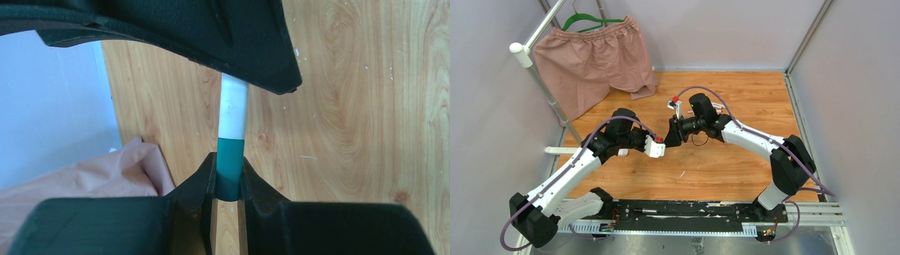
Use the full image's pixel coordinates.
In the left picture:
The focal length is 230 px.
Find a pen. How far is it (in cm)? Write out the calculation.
Position in the image: (233, 109)
Endpoints: (217, 136), (244, 138)
Size in the image = √((244 - 217)² + (138 - 136)²) = 27 px
True size ≈ 1.2 cm
Distance from the camera = focal length × true size / size in the image = 230 × 1.2 / 27 = 10.2 cm
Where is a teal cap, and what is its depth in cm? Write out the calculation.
Position in the image: (230, 167)
Endpoints: (226, 201), (231, 139)
Size in the image = √((231 - 226)² + (201 - 139)²) = 62 px
True size ≈ 3.0 cm
Distance from the camera = focal length × true size / size in the image = 230 × 3.0 / 62 = 11.1 cm
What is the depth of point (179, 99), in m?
0.428
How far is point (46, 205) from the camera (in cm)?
3.4
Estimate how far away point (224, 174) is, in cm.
10.8
